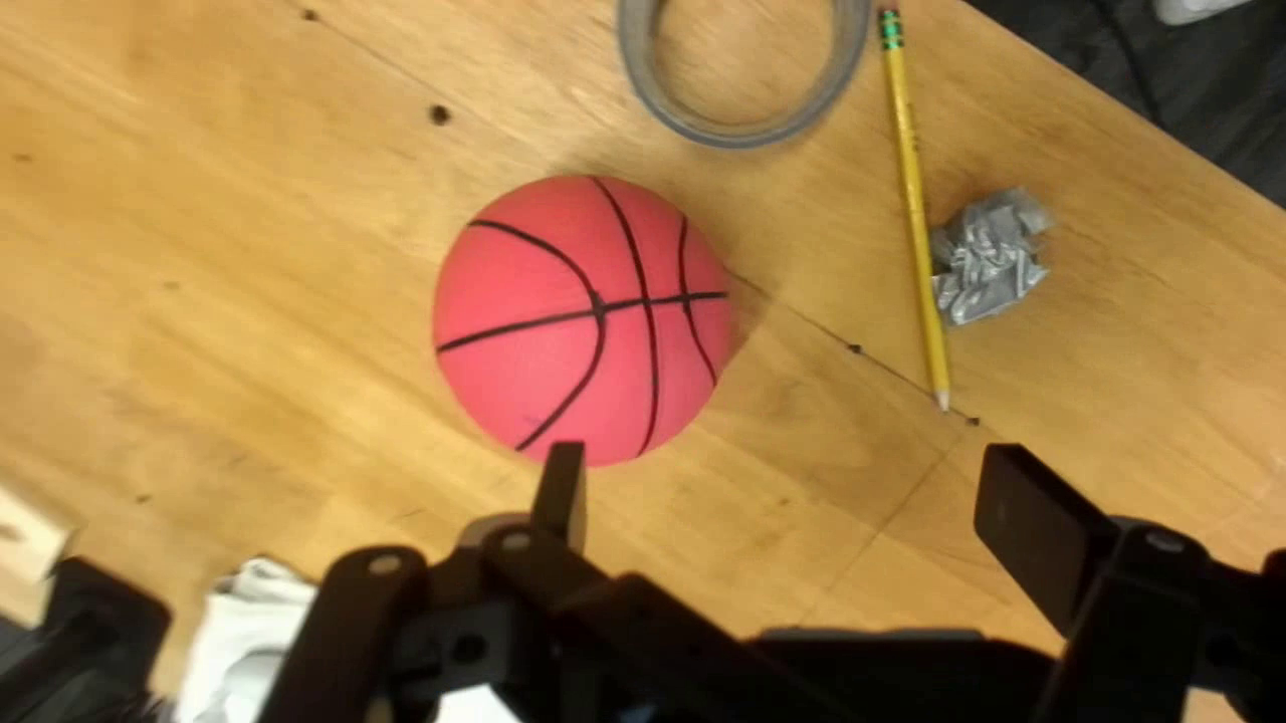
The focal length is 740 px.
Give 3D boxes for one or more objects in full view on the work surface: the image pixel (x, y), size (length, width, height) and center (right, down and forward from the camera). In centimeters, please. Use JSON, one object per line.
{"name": "crumpled silver tape", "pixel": [985, 258], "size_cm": [5.4, 4.3, 2.8], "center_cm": [14.7, -4.5, 31.5]}

